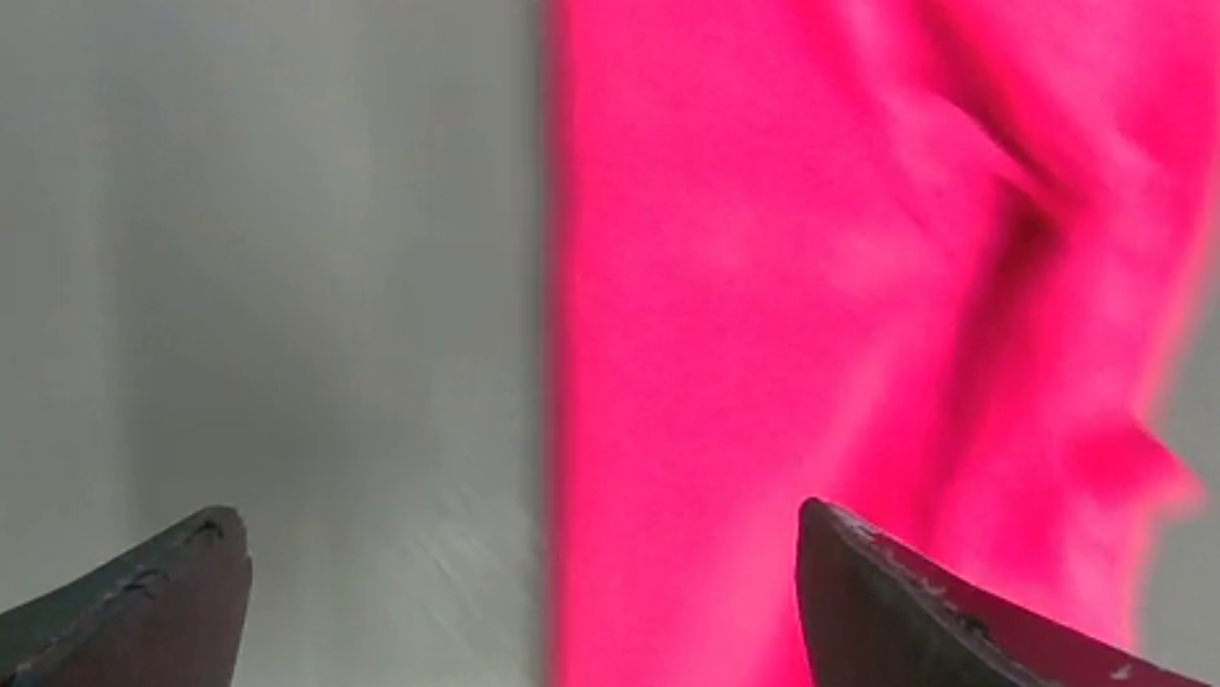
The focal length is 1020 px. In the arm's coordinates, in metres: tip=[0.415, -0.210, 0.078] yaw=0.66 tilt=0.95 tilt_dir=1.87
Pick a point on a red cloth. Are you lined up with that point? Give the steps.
Red cloth: at (903, 66)
Spot straight below the gripper: (387, 496)
Error right in the picture: about 0.118 m
Error up in the picture: about 0.096 m
Picture right, in the arm's axes = (cos(yaw), sin(yaw)) = (cos(0.66), sin(0.66)) = (0.790, 0.613)
Picture up, in the arm's axes = (-sin(yaw), cos(yaw)) = (-0.613, 0.790)
Move = error right * picture right + error up * picture up = 0.118 * (0.790, 0.613) + 0.096 * (-0.613, 0.790) = (0.034, 0.148) m
New position = tip + move = (0.415, -0.210) + (0.034, 0.148) = (0.449, -0.062) m
Length of the move = sqrt(0.034^2 + 0.148^2) = 0.152 m
Lined up (within 0.02 m)? 0.152 >= 0.02, so no
